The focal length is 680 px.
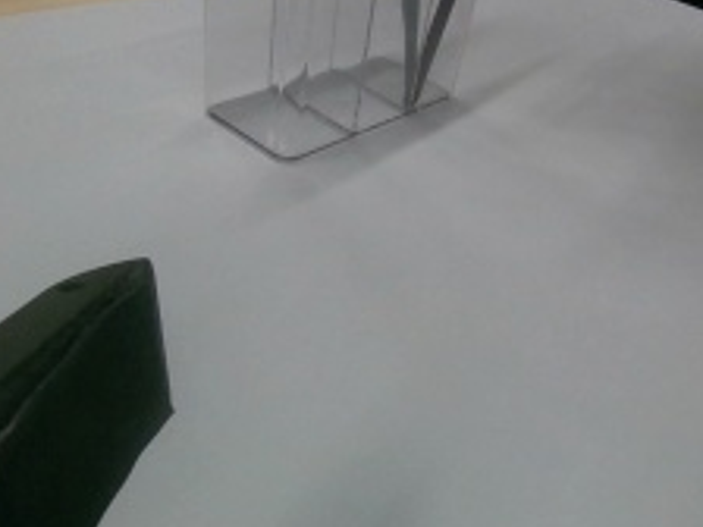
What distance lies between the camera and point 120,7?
0.401 metres

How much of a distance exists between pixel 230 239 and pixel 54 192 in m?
0.069

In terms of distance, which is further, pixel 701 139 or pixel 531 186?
pixel 701 139

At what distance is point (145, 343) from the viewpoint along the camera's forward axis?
8.3 centimetres

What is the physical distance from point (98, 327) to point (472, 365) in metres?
0.163

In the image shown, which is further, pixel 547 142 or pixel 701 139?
pixel 701 139

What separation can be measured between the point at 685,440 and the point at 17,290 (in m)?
0.215

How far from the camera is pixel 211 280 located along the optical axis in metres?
0.237

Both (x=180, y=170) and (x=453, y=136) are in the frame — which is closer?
(x=180, y=170)

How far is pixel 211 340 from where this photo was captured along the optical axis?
0.216 m

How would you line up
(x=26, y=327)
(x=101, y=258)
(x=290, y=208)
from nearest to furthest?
(x=26, y=327) < (x=101, y=258) < (x=290, y=208)

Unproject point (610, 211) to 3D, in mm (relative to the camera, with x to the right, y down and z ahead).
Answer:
(120, -24, 303)

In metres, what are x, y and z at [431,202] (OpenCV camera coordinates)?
(0.035, -0.026, 0.290)

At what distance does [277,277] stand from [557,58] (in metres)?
0.293

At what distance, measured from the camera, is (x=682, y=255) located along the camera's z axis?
11.18 inches

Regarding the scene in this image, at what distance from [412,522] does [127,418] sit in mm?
116

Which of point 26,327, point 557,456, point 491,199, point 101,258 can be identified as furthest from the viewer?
point 491,199

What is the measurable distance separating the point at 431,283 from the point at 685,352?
0.315ft

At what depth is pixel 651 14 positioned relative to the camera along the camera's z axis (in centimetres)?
54.8

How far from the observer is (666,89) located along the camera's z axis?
0.425m

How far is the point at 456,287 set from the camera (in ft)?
0.820

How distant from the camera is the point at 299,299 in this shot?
0.769ft

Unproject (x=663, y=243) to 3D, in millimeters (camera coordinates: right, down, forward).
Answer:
(139, -9, 289)
